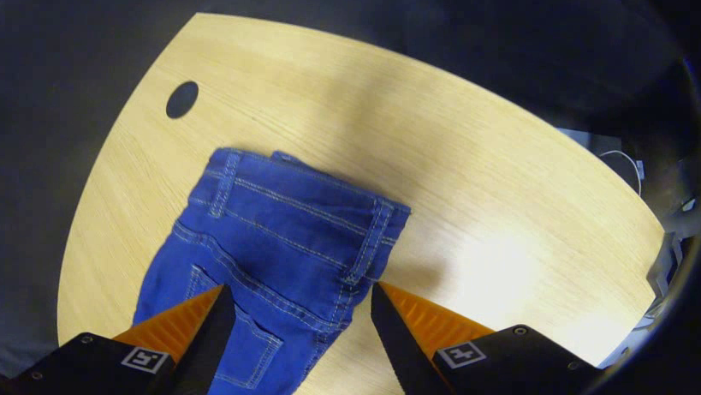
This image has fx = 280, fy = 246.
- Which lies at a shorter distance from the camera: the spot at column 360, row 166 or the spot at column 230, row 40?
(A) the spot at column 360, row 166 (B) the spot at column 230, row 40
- (A)
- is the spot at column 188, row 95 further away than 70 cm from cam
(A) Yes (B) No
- (B)
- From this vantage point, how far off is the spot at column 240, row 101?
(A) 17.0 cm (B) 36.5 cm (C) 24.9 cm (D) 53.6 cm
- (C)
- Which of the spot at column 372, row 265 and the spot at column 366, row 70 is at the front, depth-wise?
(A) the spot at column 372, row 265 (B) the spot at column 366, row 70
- (A)
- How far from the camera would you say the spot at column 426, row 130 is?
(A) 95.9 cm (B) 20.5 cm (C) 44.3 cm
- (B)
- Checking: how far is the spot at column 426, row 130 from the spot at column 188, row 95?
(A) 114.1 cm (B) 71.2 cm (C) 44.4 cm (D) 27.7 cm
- (D)
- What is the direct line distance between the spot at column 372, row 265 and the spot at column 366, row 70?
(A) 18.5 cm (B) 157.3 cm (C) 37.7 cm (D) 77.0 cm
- (A)
